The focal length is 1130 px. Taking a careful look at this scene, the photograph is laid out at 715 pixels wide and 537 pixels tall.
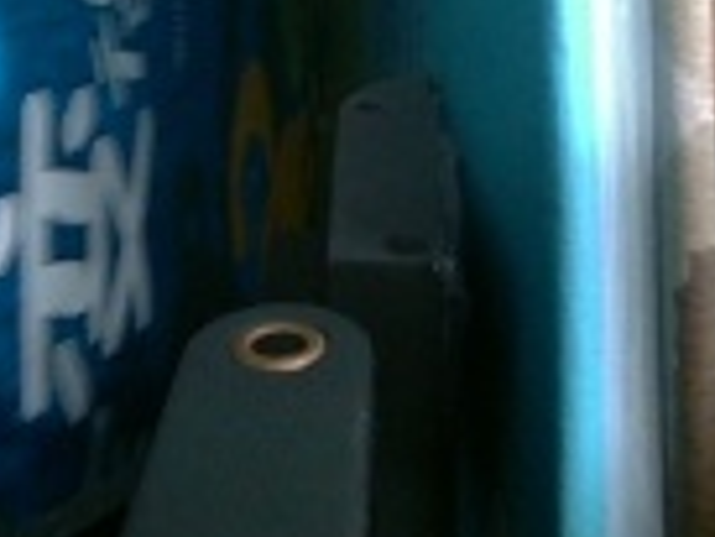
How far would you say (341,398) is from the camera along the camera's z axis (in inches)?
2.72

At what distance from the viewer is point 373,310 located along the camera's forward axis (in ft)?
0.26

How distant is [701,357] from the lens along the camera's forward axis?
0.219ft

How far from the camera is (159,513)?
0.198 feet

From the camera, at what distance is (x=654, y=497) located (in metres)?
0.07
